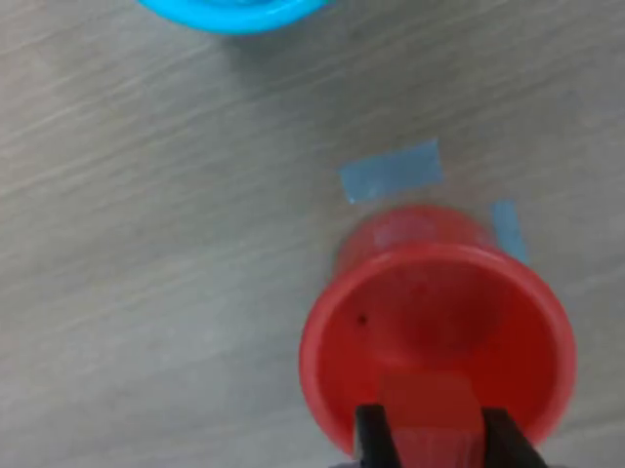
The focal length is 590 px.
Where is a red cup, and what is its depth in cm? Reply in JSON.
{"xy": [409, 311], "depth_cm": 27.8}
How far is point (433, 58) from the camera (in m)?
0.246
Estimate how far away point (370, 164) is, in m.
0.263
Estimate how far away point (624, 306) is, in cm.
27.4
